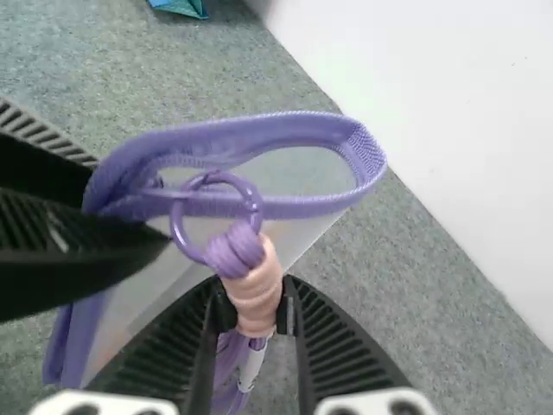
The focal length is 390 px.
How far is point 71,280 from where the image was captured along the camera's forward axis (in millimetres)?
102

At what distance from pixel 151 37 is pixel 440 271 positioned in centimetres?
42.1

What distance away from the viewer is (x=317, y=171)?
0.439 m

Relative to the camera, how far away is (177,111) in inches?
16.03

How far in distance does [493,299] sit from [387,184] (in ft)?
0.566

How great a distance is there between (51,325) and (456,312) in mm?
365

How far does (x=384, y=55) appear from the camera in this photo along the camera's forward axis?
1.496 feet

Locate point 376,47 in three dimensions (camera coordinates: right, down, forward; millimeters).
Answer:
(108, -188, 460)

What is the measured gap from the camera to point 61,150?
0.367 feet

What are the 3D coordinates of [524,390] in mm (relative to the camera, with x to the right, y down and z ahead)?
(237, 180, 384)

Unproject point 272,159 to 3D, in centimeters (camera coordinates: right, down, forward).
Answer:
(-1.3, -5.3, 42.3)

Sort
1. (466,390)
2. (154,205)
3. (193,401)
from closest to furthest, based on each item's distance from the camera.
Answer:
1. (193,401)
2. (154,205)
3. (466,390)

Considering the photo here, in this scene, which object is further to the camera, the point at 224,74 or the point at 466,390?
the point at 224,74

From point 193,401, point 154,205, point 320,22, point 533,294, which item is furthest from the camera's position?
point 320,22

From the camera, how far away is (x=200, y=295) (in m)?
0.112

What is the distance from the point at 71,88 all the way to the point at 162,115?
0.085 meters

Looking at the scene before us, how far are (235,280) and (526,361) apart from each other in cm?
42.1

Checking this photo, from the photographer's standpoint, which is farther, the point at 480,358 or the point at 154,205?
the point at 480,358

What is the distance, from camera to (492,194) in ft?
1.377

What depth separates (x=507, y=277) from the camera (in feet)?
1.445

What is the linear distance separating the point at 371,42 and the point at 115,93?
29.2 cm

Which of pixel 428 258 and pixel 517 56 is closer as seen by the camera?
pixel 517 56

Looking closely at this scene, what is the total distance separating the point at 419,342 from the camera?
1.209 ft
